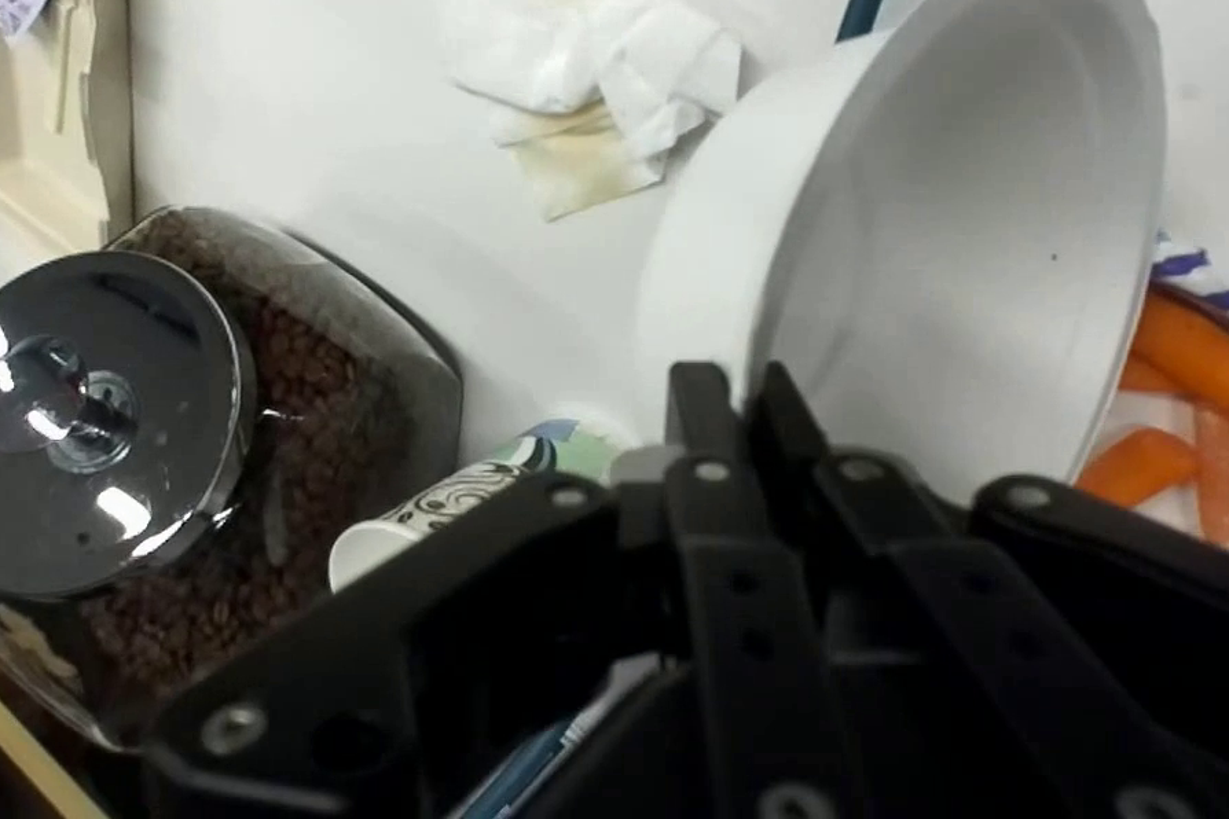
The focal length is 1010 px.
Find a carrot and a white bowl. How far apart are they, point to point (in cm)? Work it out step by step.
Carrot: at (1202, 356), depth ≈ 26.0 cm
White bowl: at (909, 230), depth ≈ 23.1 cm
Difference in the image plane ≈ 9.1 cm
Depth difference = 26.0 - 23.1 = 2.9 cm
Total distance = √(difference in the image plane² + depth difference²) = √(9.1² + 2.9²) = 9.6 cm
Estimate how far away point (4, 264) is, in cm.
70.3
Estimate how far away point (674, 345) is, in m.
0.18
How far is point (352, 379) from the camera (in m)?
0.39
